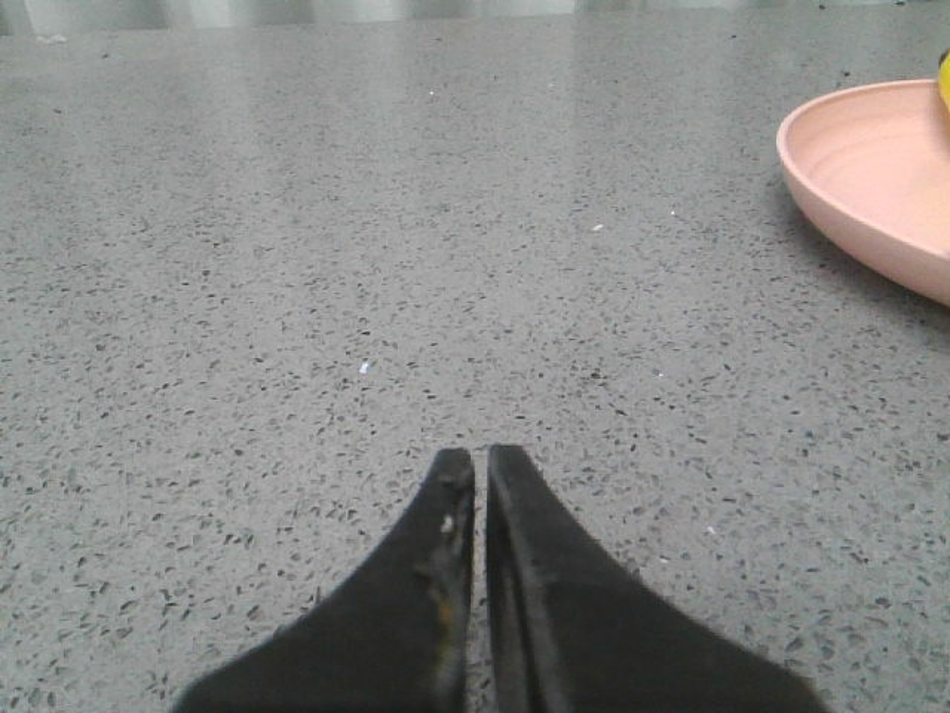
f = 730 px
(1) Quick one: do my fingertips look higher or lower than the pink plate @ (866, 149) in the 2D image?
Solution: lower
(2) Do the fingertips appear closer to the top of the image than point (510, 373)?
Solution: no
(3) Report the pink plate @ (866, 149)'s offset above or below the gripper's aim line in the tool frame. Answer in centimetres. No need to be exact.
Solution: up by 3 centimetres
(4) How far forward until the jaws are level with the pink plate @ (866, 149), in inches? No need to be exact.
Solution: approx. 9 inches
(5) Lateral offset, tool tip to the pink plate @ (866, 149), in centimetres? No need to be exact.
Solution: right by 17 centimetres
